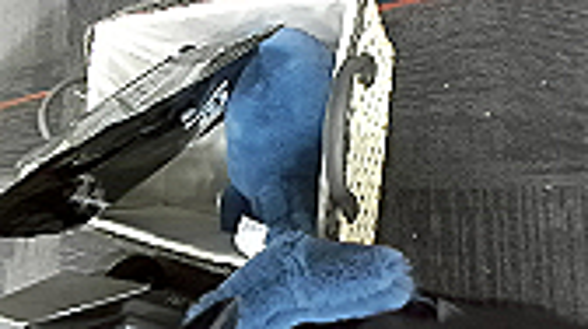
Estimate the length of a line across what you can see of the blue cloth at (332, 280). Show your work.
Real size ≈ 12.4 cm
Edges: (225, 280), (411, 280)
Size in pixels = 411 - 225 = 186 px
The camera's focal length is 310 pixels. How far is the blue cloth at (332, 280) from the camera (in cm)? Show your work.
Distance = focal length · real size / size in pixels = 310 · 12.4 / 186 = 20.7 cm
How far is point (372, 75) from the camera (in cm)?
30.7
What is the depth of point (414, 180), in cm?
39.4
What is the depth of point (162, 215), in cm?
46.4
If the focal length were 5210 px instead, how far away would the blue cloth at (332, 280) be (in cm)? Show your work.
Distance = focal length · real size / size in pixels = 5210 · 12.4 / 186 = 347.3 cm
